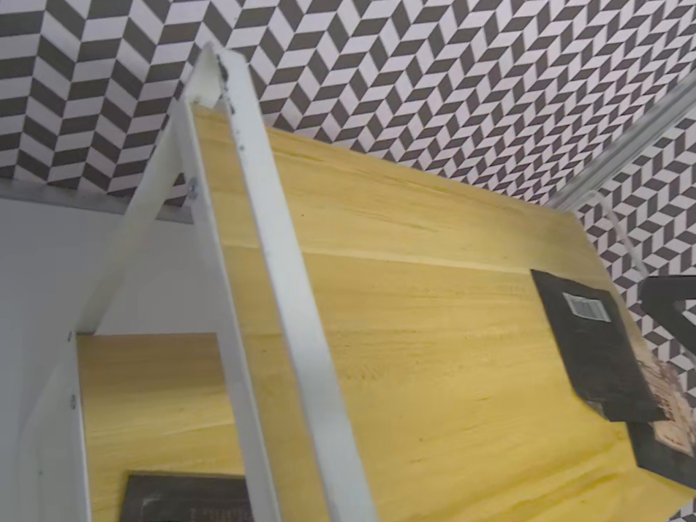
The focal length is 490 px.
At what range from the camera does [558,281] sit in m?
0.29

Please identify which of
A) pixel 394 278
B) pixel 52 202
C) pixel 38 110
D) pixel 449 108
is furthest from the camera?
pixel 449 108

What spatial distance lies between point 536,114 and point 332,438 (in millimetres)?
651

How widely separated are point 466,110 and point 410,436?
52.7cm

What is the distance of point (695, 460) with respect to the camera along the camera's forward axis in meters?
0.27

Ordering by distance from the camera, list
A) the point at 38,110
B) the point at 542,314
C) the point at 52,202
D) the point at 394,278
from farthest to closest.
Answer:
the point at 52,202 → the point at 38,110 → the point at 542,314 → the point at 394,278

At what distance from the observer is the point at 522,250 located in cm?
29.2

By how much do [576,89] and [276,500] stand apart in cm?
67.8

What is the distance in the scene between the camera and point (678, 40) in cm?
61.9

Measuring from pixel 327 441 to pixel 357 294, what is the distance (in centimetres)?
7.7

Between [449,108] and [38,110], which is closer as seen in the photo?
[38,110]

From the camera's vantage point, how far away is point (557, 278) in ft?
0.96

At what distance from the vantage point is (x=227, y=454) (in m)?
0.30

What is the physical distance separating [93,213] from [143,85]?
13.9 cm

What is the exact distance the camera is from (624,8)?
1.810 ft

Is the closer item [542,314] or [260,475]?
[260,475]

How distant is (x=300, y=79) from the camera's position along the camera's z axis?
512 mm

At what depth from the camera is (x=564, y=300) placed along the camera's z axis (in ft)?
0.93

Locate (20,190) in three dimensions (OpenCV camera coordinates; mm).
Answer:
(-304, -61, 515)

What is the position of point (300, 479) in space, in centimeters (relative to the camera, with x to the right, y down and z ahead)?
(-1.2, 5.6, 13.6)

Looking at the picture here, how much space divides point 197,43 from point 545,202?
646 mm

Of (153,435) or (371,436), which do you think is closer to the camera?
(371,436)

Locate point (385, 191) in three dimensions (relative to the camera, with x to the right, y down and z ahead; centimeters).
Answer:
(2.1, -3.1, 24.1)
